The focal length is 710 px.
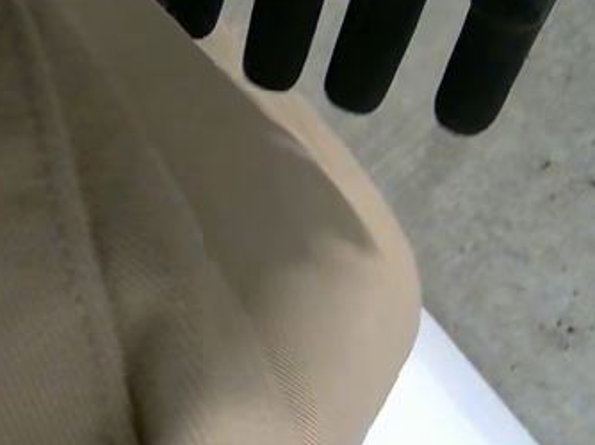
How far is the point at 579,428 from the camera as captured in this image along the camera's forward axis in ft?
1.896

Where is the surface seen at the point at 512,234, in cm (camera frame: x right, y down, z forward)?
(17.6, 1.0, 61.3)

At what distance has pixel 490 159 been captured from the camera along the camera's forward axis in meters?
0.627

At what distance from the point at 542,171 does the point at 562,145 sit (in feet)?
0.085

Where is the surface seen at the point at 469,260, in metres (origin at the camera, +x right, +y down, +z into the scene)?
(0.144, 0.033, 0.623)

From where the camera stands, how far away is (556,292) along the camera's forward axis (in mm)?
595

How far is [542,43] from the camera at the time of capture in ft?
2.041

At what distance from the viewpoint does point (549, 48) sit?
620 mm

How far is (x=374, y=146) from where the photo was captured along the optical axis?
2.187ft

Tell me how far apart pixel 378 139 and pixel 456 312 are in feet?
0.559

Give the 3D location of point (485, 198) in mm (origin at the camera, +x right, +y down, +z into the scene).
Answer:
(157, -20, 624)

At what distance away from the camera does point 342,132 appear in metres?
0.681

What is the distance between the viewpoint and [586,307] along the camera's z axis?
0.586 meters

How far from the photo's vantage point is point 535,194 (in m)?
0.610

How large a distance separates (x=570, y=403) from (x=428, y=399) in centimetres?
23.4
